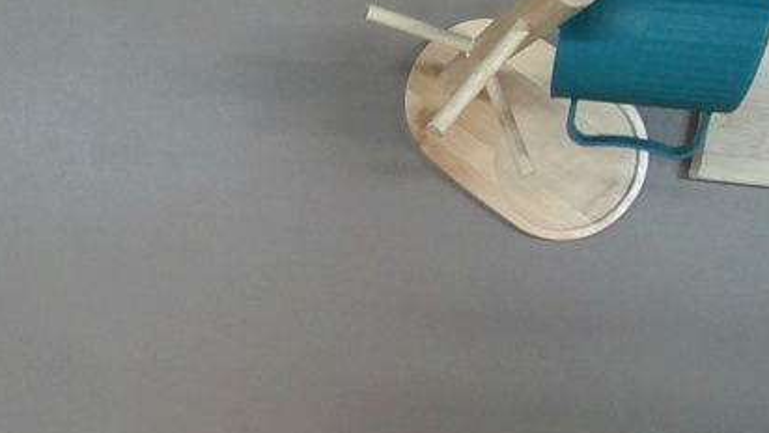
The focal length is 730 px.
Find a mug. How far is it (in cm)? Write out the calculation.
Pixel: (672, 36)
Endpoints: (560, 35), (758, 63)
Size in the image = √((758 - 560)² + (63 - 35)²) = 200 px
Actual size ≈ 9.7 cm
Distance = focal length · actual size / size in the image = 730 · 9.7 / 200 = 35.4 cm
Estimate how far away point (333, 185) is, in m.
0.63
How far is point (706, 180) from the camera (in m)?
0.61
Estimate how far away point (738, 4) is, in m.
0.35
